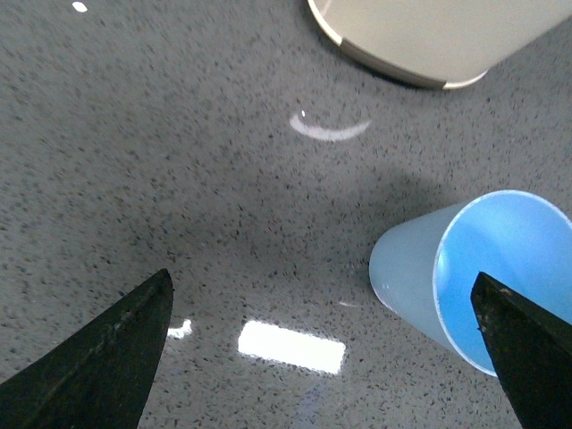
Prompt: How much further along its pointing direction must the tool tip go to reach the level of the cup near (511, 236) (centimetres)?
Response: 6.9 cm from the fingertips.

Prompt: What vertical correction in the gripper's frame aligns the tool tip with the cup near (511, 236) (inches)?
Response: Go 1.1 in down.

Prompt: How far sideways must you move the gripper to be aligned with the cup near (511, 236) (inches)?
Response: It's 4.0 in right.

